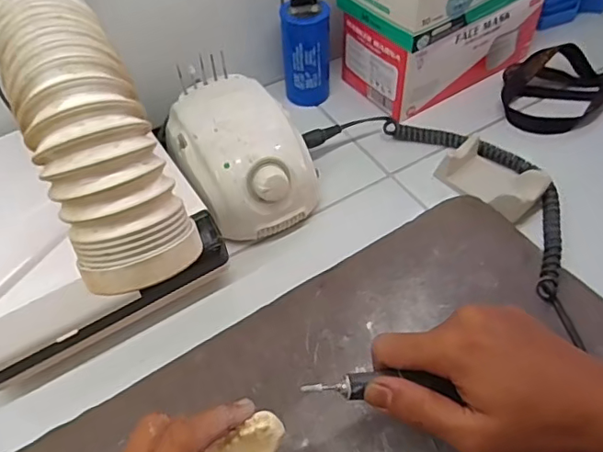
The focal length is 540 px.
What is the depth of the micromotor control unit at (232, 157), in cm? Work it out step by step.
Endpoints: (195, 84), (290, 228)
Actual span ≈ 15.5 cm
Apparent span = √((290 − 195)² + (228 − 84)²) = 173 px
Distance from the camera = focal length × actual span ÷ apparent span = 540 × 15.5 ÷ 173 = 48.4 cm
